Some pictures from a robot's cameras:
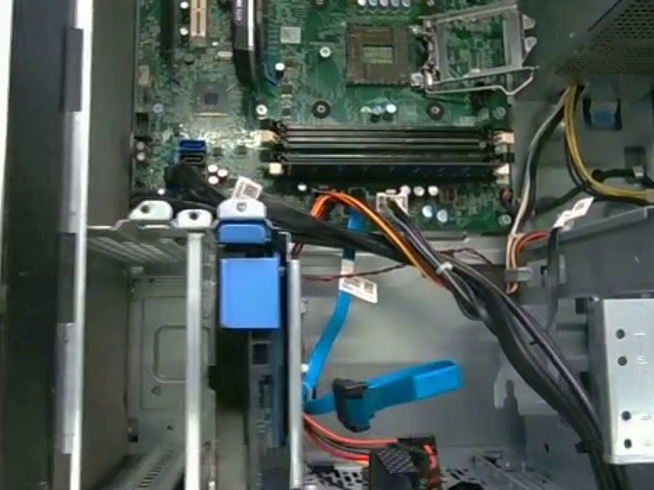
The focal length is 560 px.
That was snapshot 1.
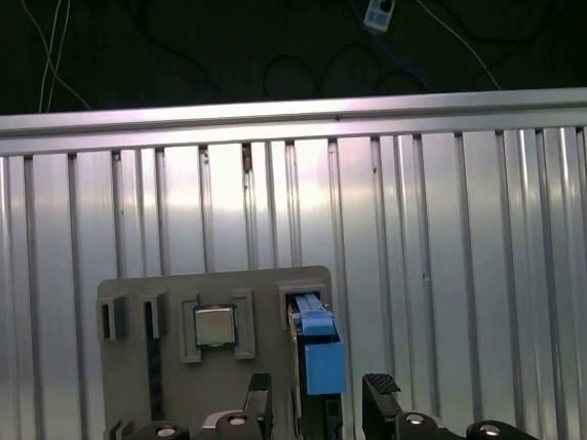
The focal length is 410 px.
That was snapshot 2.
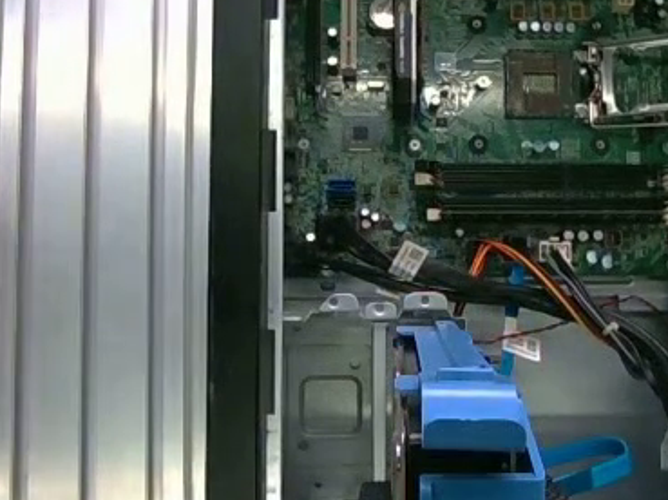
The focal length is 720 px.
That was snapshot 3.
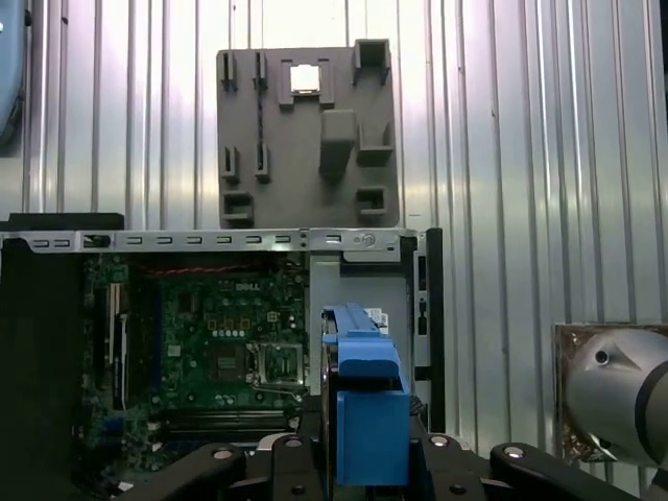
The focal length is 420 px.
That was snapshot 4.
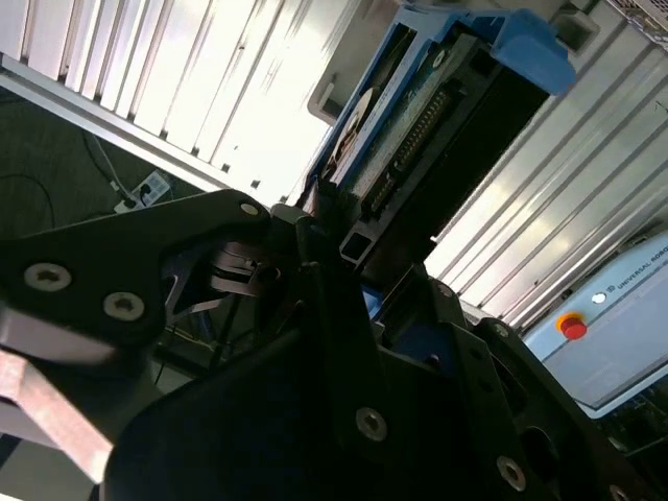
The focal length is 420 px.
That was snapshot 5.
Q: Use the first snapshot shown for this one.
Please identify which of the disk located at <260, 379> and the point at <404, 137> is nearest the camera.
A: The disk located at <260, 379>
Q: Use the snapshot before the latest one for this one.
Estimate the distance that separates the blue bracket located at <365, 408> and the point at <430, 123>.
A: 45 centimeters
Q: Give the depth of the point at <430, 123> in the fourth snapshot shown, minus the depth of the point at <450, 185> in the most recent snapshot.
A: 38 centimeters
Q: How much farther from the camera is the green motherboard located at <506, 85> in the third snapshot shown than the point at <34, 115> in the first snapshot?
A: 24 centimeters
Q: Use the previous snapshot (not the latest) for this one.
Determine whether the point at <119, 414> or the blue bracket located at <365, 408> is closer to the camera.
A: The blue bracket located at <365, 408>
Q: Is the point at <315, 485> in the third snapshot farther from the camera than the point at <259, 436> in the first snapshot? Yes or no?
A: Yes
